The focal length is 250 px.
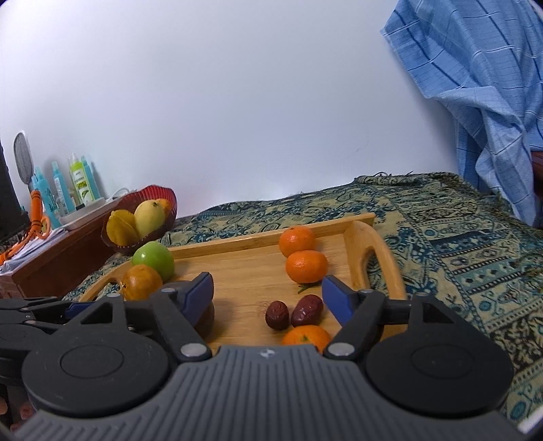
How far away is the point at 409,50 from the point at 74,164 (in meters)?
1.04

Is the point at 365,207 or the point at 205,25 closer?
the point at 365,207

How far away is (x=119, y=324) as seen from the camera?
6.3 centimetres

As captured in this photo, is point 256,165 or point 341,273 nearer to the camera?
point 341,273

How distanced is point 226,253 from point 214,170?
42.4 cm

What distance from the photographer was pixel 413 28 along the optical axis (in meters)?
0.43

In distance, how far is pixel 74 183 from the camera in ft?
2.16

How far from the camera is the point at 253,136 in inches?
25.94

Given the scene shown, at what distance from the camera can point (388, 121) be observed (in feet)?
1.89

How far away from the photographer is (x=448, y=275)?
7.53 inches

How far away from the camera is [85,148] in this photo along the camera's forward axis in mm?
778

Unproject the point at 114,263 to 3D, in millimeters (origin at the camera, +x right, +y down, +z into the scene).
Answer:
(-357, 108, 498)

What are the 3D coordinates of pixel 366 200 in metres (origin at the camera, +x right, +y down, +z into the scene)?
(0.172, -0.029, 0.427)

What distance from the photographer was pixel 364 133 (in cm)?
59.9

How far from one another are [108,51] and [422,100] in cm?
101.7

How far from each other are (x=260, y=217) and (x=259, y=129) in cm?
28.2

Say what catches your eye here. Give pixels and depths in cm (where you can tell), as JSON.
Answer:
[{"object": "wooden side shelf", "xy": [51, 258]}, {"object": "patterned cloth", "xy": [458, 258], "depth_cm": 20.7}, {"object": "dates", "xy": [307, 309], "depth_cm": 18.6}]

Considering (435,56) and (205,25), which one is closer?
(435,56)
